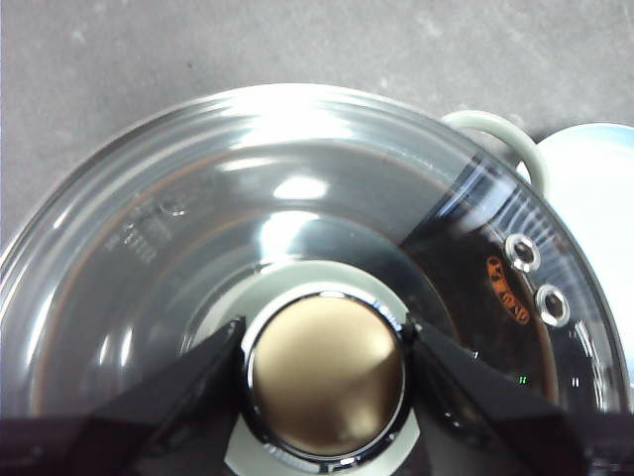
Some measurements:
What depth would a depth sensor at the camera report for the plate at x=594, y=189, in centimeters? Answer: Approx. 36.6 cm.
Which one is deeper in the image, the spot at pixel x=164, y=60 or the lid at x=199, y=249? Answer: The spot at pixel x=164, y=60.
Which is closer to the camera if you compare the spot at pixel x=557, y=380 and the spot at pixel x=406, y=379? Answer: The spot at pixel x=406, y=379.
What's the camera's distance to the spot at pixel x=112, y=32, in centimeters? Answer: Approx. 36.4 cm.
How long would a straight line from the plate at x=594, y=189 to the lid at x=199, y=249 be, in centimeters? Answer: Approx. 32.4 cm.
Verify: the knob at x=326, y=381 has smaller depth from the camera than the spot at pixel x=472, y=288. Answer: Yes.
Calculate the distance from the knob at x=326, y=381 to the spot at pixel x=164, y=60. Report lengths in centimeters. Answer: Approx. 33.5 cm.
How far into the scene is the spot at pixel x=598, y=258, counting from the camera, in centimeters? Answer: Approx. 35.0 cm.
